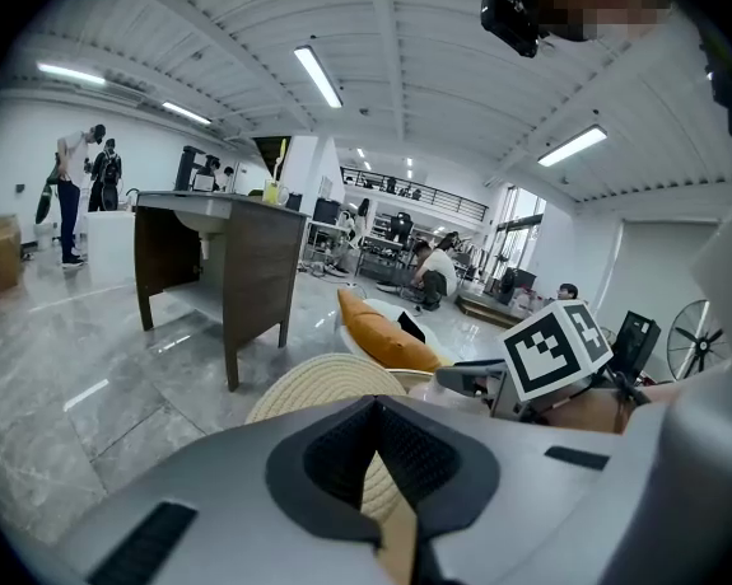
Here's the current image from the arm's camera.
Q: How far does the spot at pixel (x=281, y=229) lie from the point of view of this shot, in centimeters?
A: approximately 72.9 centimeters
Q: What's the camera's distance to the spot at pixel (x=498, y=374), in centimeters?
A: approximately 15.6 centimeters
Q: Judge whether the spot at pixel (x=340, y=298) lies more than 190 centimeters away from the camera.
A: no
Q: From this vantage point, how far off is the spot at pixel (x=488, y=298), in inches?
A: approximately 152.2 inches
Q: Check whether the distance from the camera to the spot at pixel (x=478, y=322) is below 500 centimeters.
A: yes
